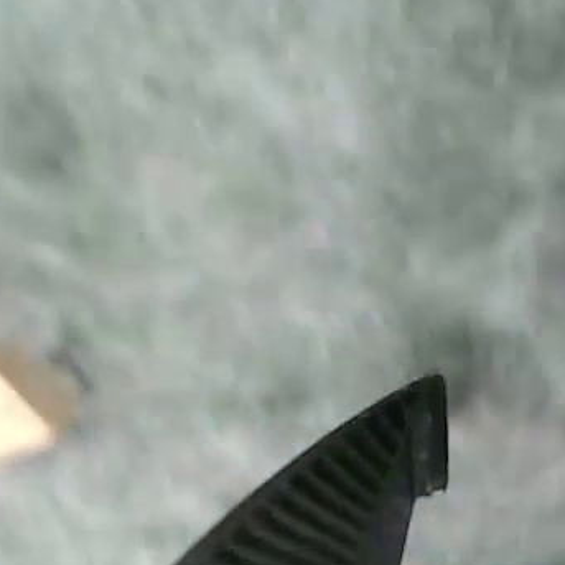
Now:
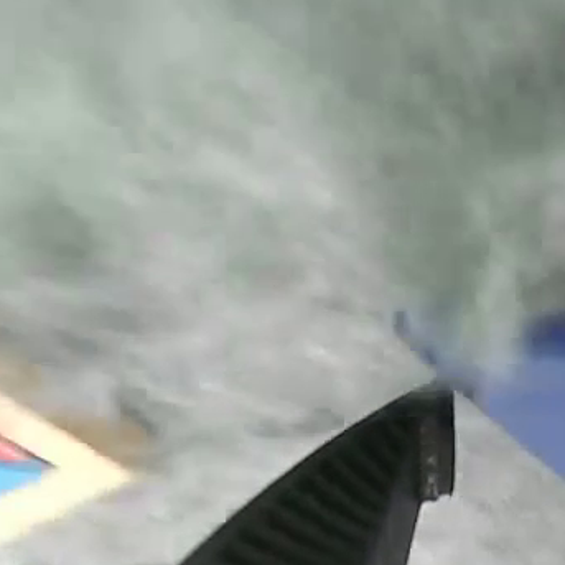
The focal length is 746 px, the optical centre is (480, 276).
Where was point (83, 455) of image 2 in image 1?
[4, 394]
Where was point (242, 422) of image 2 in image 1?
[194, 391]
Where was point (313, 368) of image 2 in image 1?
[290, 334]
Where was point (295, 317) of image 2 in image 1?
[285, 267]
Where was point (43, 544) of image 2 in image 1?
out of view
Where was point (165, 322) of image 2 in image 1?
[138, 249]
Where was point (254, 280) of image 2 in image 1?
[250, 214]
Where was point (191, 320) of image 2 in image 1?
[169, 252]
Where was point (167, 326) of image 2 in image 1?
[139, 256]
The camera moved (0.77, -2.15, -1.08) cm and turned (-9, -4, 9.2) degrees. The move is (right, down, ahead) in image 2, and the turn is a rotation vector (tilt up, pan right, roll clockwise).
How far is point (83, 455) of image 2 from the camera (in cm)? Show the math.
In image 1: (4, 394)
Lens distortion: small
Corrected for the turn = (4, 394) rotated by (9, 4, -9.2) degrees = (96, 340)
Shift in y = 340 - 455 = -115 px
Pixels from centre = 340 - 276 = 64 px
Depth = (focal length * move down - pixels from centre * move ahead) / shift = (746 * (-2.15) - 64 * (-1.08)) / (-115) = (-1603.9 - (-69.12)) / (-115) = -1534.78 / (-115) = 13.3 cm
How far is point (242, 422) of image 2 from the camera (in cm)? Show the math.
In image 1: (194, 391)
Lens distortion: small
Corrected for the turn = (194, 391) rotated by (9, 4, -9.2) degrees = (268, 310)
Shift in y = 310 - 422 = -112 px
Pixels from centre = 310 - 276 = 34 px
Depth = (focal length * move down - pixels from centre * move ahead) / shift = (746 * (-2.15) - 34 * (-1.08)) / (-112) = (-1603.9 - (-36.72)) / (-112) = -1567.18 / (-112) = 14.0 cm
